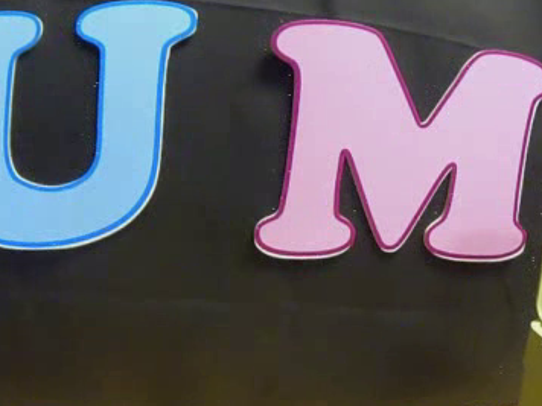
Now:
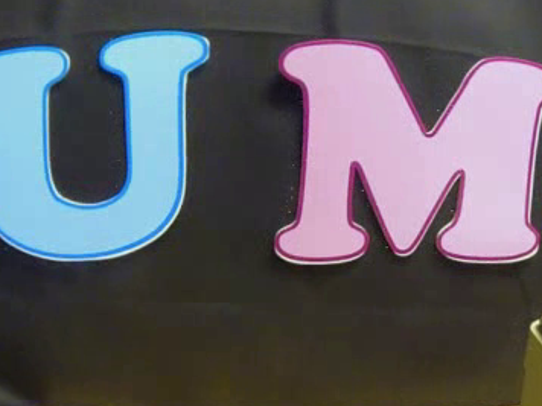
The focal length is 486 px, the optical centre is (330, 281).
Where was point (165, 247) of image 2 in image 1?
[133, 235]
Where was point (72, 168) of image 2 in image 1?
[35, 144]
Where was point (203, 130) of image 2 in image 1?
[183, 109]
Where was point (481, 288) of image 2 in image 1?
[464, 288]
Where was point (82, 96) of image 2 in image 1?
[54, 66]
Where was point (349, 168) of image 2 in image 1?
[338, 155]
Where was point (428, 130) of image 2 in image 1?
[422, 119]
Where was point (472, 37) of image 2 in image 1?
[470, 28]
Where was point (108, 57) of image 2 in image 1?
[86, 24]
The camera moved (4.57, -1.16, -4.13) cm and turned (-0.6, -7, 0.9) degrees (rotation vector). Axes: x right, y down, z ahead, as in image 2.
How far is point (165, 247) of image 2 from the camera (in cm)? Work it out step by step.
In image 1: (133, 235)
Lens distortion: too large to triangulate
Depth by eye ≈ 56.1 cm
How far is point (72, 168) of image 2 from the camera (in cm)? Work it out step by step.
In image 1: (35, 144)
Lens distortion: too large to triangulate
Depth by eye ≈ 49.9 cm
